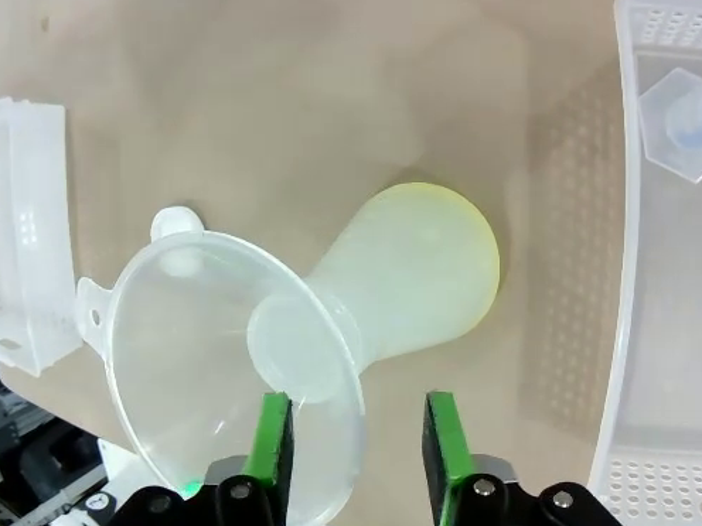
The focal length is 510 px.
(1) Need to know the nearer one: pixel 665,501 or pixel 143,79.
Solution: Pixel 665,501
(2) Need to know the nearer one: pixel 409,365 or pixel 453,458.
Solution: Pixel 453,458
(3) Need to know the nearer one: pixel 186,147 or pixel 684,460.
Solution: Pixel 684,460
